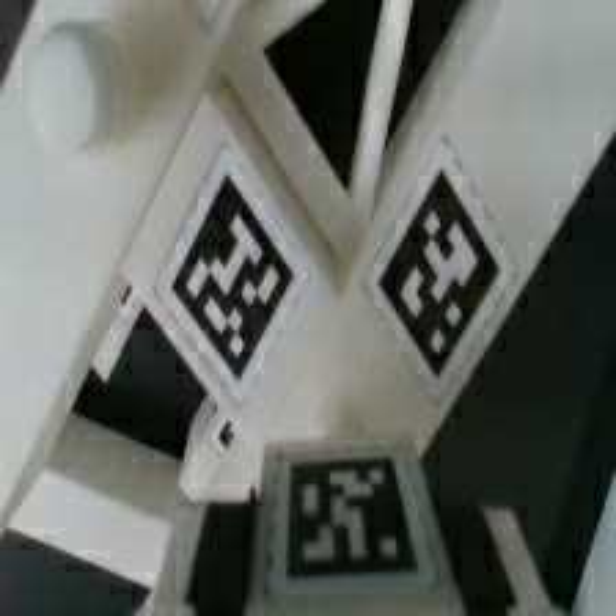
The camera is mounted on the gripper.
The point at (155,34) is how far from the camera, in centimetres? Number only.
9.0
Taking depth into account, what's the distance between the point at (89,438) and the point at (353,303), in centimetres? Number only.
14.7
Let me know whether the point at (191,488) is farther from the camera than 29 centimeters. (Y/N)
N.
